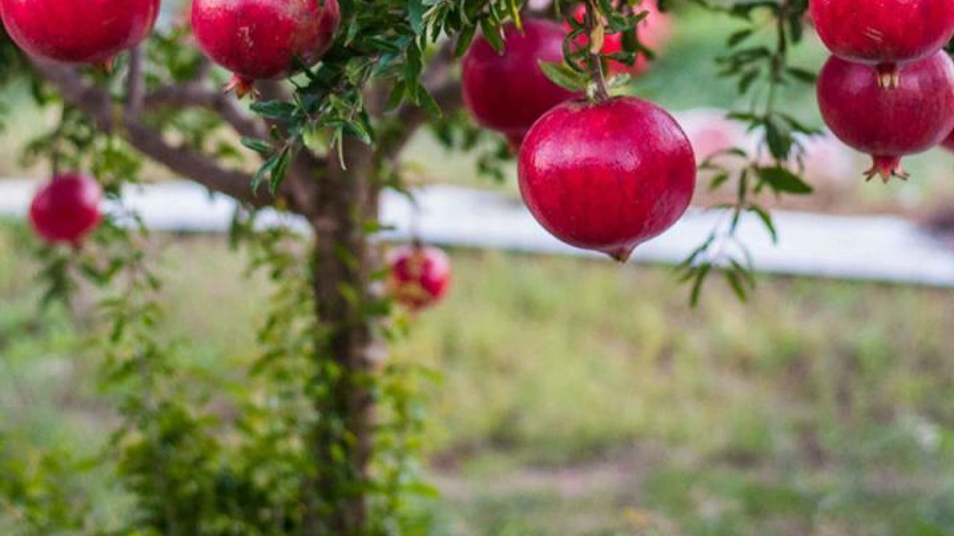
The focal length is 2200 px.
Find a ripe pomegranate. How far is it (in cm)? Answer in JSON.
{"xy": [607, 173], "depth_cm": 120.8}
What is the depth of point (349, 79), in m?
1.24
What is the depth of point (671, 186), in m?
1.23
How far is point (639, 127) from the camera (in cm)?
122.4
